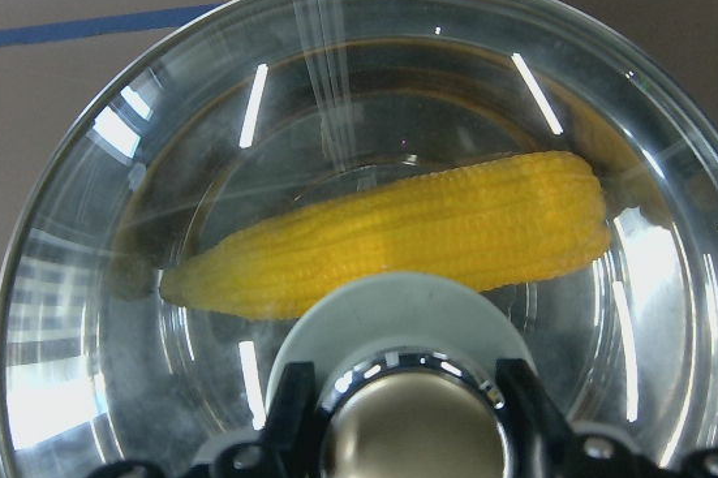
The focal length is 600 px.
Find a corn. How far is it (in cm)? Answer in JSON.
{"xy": [516, 219], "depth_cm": 22.1}
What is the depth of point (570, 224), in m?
0.22
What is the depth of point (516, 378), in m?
0.14
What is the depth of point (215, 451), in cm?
11.4
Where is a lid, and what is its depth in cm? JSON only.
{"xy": [319, 89], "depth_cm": 23.6}
